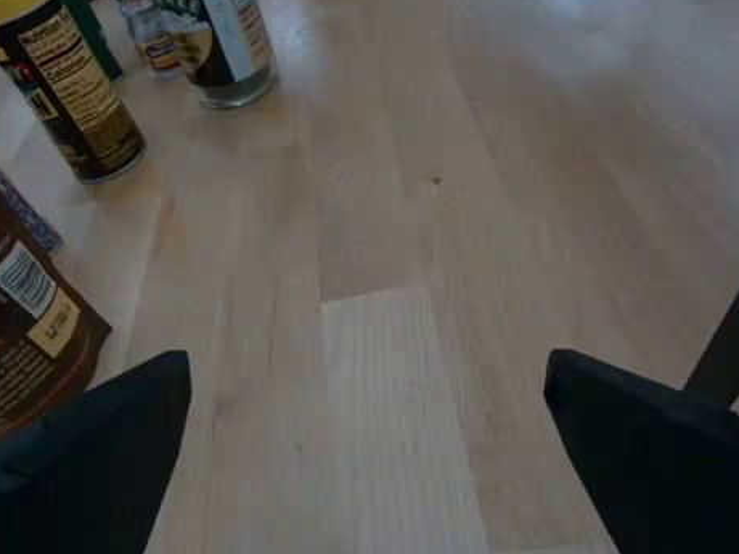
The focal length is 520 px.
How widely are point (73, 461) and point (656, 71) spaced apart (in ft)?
1.023

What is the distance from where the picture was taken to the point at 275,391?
0.631 ft

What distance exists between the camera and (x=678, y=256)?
0.670ft

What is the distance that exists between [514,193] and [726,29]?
0.163 meters

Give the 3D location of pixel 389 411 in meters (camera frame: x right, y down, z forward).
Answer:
(0.006, 0.046, 0.180)

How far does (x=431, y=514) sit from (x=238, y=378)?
0.284ft

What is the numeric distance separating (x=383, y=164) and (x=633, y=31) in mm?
167

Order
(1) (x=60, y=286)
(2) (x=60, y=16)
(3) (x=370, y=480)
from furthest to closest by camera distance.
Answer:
(2) (x=60, y=16) → (1) (x=60, y=286) → (3) (x=370, y=480)

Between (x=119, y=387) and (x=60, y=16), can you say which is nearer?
(x=119, y=387)

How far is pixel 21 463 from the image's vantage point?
56 millimetres

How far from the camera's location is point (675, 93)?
0.873ft

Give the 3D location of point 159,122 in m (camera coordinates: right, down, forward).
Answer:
(-0.141, -0.103, 0.338)

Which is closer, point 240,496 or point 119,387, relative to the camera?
point 119,387

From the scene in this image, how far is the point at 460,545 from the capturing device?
5.94 inches

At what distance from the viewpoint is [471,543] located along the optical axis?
151 mm

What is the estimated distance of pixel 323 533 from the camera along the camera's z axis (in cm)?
15.7

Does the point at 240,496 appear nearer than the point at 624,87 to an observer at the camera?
Yes

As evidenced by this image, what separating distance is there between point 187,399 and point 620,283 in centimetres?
16.3

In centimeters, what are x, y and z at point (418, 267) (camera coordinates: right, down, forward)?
(2.0, -0.4, 22.0)

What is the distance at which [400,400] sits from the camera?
18.3 cm

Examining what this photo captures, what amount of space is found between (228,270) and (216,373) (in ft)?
0.181

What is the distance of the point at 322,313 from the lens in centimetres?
21.2

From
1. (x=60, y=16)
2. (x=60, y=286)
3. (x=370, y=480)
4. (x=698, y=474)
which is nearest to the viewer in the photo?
(x=698, y=474)
